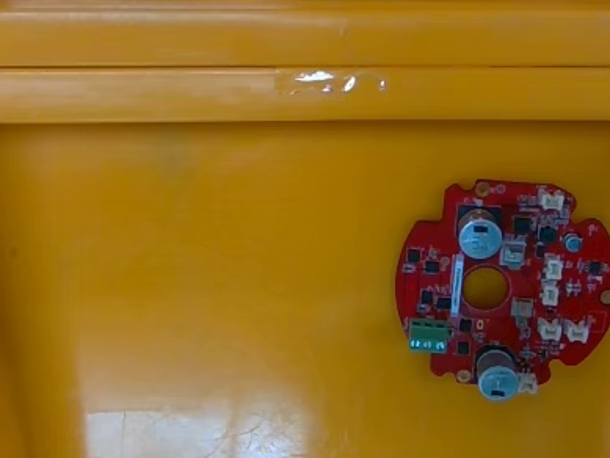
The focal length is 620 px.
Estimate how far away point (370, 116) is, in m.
0.180
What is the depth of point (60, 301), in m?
0.259
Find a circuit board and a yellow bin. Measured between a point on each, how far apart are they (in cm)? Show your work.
Circuit board: pixel (563, 287), depth ≈ 25.4 cm
Yellow bin: pixel (234, 36), depth ≈ 16.9 cm
Gap in the image plane ≈ 14.3 cm
Depth gap = 25.4 − 16.9 = 8.5 cm
Distance = √(gap in the image plane² + depth gap²) = √(14.3² + 8.5²) = 16.6 cm
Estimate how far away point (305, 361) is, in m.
0.273
